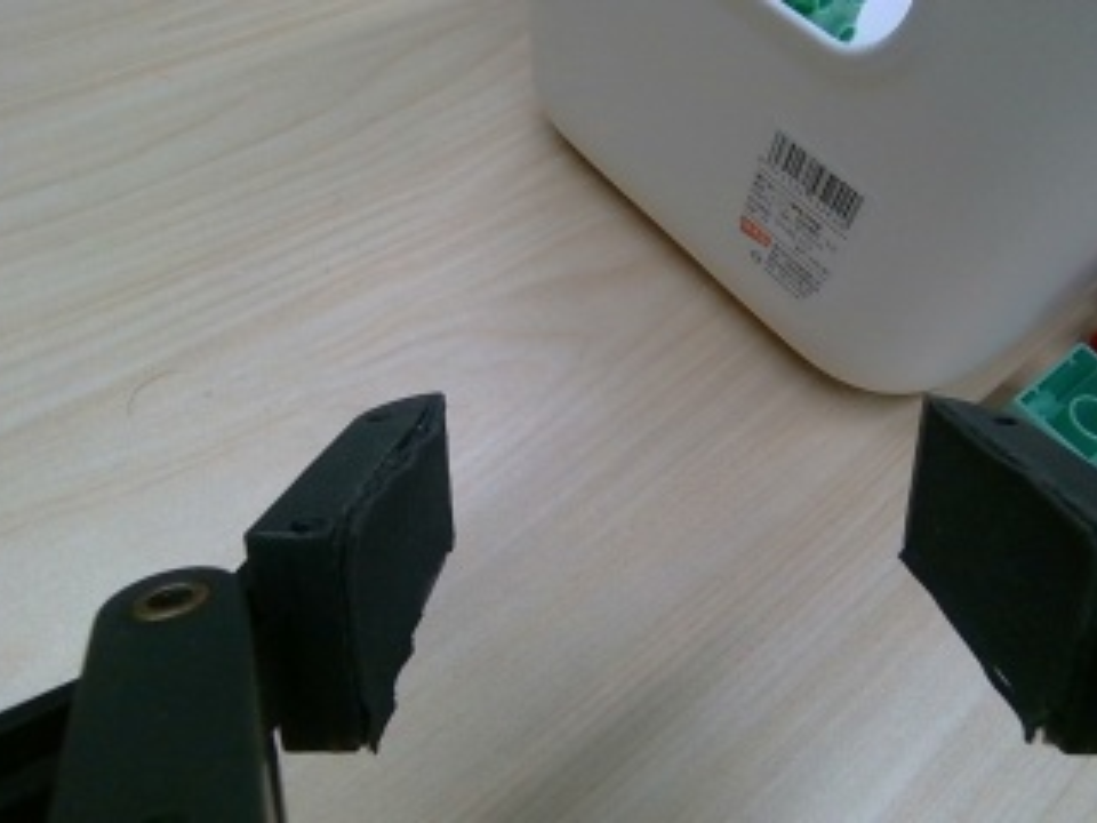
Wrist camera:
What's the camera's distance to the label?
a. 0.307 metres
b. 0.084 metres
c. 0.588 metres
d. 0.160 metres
d. 0.160 metres
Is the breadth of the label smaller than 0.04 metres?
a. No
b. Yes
b. Yes
